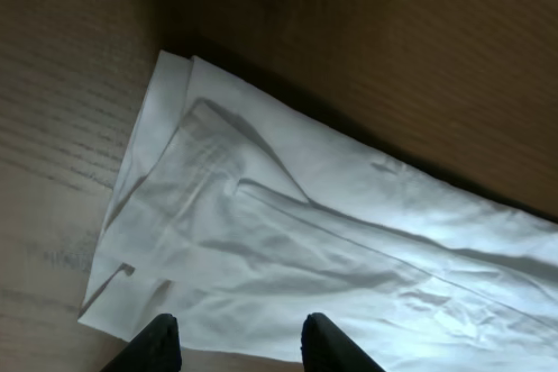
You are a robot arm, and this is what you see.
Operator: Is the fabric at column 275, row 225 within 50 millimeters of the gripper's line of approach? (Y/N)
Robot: Y
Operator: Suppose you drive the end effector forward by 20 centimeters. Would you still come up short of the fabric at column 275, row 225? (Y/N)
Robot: N
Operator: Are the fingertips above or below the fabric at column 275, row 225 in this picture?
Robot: below
